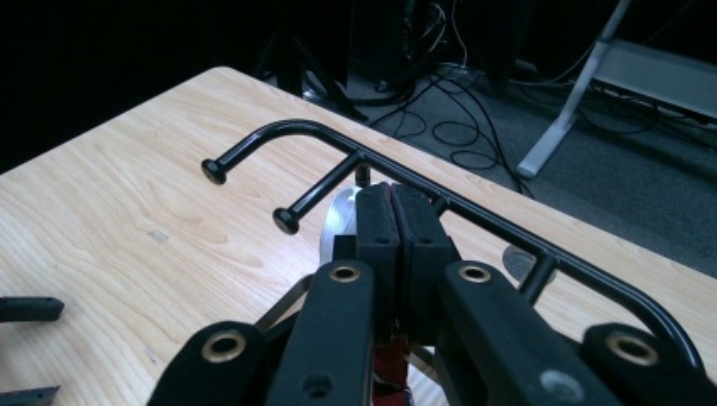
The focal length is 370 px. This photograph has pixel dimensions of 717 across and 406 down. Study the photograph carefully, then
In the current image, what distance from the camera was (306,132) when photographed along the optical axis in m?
0.18

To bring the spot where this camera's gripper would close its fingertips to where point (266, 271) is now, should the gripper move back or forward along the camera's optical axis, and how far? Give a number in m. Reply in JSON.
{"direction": "forward", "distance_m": 0.233}

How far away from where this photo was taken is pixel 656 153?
4.770 feet

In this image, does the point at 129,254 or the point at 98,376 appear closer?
the point at 98,376

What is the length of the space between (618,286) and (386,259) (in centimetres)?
9.4

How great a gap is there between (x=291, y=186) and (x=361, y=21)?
132.5 cm

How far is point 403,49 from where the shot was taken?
160.7cm

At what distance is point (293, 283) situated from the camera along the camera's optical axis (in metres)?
0.34

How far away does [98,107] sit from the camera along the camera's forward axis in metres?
1.01

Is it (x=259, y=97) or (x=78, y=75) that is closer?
(x=259, y=97)

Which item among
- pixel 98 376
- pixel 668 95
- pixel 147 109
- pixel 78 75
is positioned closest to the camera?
pixel 98 376

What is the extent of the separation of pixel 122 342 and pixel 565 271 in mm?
332

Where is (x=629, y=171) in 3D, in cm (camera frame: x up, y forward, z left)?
(11.8, 138.5, -103.3)

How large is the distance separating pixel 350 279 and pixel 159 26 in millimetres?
1273

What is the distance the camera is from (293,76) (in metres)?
1.55

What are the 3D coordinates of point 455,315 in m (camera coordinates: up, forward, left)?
(-0.020, 0.066, -0.018)

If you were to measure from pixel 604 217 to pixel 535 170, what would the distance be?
272 mm

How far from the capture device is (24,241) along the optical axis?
371 millimetres

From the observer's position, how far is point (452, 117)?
1.62 m

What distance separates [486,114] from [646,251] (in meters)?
1.37

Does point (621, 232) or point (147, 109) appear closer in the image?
point (147, 109)

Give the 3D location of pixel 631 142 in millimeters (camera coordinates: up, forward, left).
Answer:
(245, 1495, -1122)

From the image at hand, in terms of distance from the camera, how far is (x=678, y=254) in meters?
1.14

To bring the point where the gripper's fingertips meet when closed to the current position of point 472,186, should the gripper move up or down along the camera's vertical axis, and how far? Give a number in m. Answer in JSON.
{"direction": "up", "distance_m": 0.025}

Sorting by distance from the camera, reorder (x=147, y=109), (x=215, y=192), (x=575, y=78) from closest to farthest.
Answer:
(x=215, y=192)
(x=147, y=109)
(x=575, y=78)

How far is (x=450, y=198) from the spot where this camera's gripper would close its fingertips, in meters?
0.05

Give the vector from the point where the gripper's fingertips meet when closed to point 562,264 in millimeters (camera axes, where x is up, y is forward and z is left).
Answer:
(-16, 18, -64)
